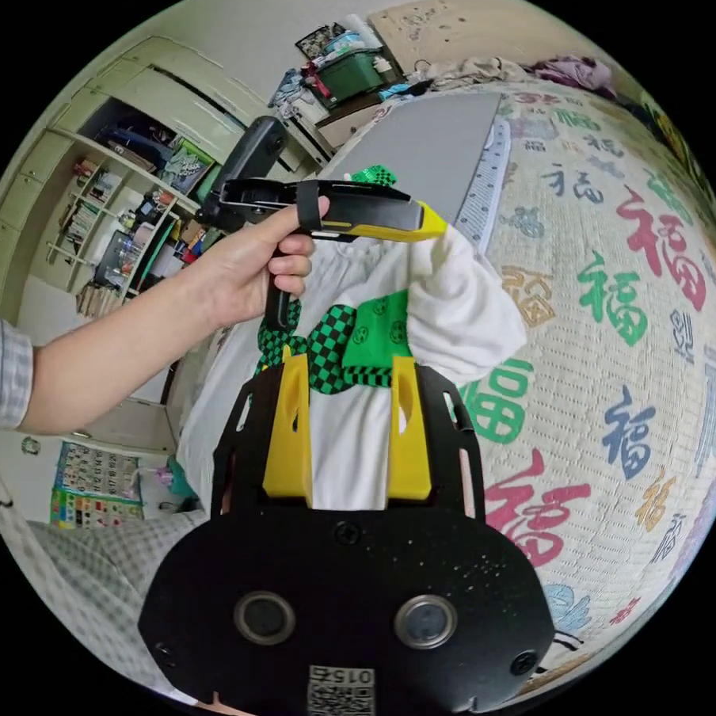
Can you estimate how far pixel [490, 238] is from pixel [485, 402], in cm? 22.4 centimeters
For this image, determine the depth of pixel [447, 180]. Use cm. 31.4 centimeters
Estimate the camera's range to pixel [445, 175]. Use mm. 321 millimeters
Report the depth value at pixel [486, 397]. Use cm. 21.0 centimeters
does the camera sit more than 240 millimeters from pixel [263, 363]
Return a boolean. true
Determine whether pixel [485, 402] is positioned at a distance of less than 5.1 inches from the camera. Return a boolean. false
